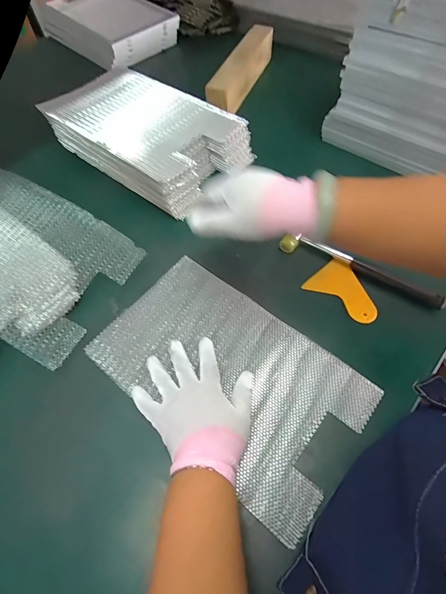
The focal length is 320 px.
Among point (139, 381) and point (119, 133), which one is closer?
point (139, 381)

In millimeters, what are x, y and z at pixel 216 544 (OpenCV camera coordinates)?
(-5, 207, 269)

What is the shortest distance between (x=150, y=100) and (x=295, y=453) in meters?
0.64

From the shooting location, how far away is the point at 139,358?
42.3 centimetres

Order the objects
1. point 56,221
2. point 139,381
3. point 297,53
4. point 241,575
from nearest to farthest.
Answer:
1. point 241,575
2. point 139,381
3. point 56,221
4. point 297,53

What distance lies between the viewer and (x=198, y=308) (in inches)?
17.98

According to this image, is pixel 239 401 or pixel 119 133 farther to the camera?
pixel 119 133

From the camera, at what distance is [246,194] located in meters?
0.34

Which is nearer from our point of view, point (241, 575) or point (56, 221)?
point (241, 575)

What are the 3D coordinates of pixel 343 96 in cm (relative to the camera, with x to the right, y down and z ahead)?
(20.4, -33.9, 54.3)

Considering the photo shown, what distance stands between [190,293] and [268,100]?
0.67 m

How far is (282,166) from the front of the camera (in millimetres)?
944

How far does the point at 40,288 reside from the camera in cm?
43.3

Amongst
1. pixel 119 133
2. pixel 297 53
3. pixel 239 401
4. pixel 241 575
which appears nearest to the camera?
pixel 241 575

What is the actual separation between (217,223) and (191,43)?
79.9 centimetres

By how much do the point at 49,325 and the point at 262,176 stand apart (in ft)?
1.06

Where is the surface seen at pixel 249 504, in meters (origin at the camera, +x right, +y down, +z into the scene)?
(0.027, 0.218, 0.337)

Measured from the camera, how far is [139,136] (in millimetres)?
546

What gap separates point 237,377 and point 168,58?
2.899 ft

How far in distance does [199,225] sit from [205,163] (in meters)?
0.27

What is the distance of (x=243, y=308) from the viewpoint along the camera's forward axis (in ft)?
1.48

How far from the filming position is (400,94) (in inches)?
19.26

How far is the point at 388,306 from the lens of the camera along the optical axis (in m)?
0.51
